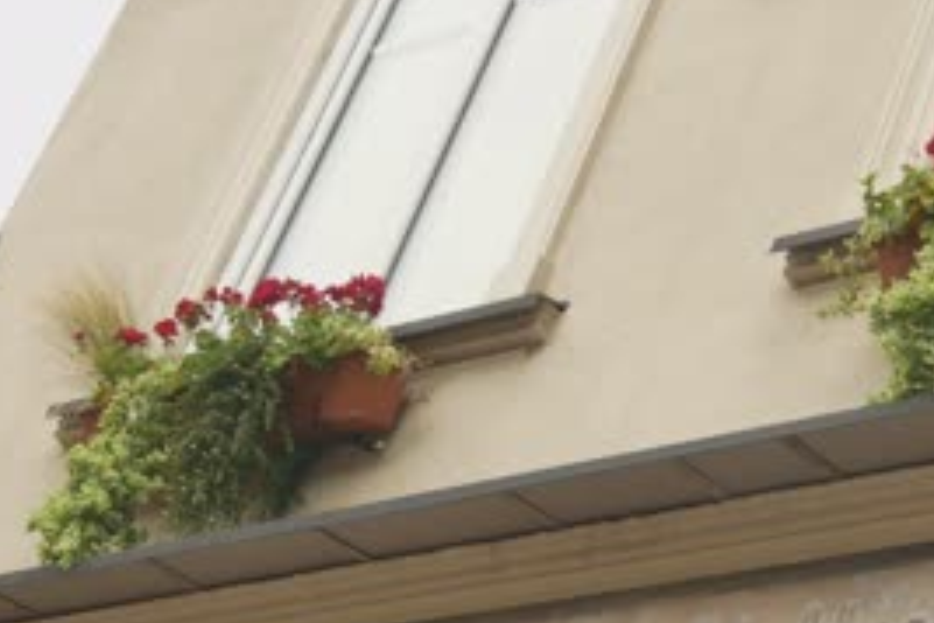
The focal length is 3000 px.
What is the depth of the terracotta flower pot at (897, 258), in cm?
893.0
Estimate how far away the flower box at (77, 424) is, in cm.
1166.0
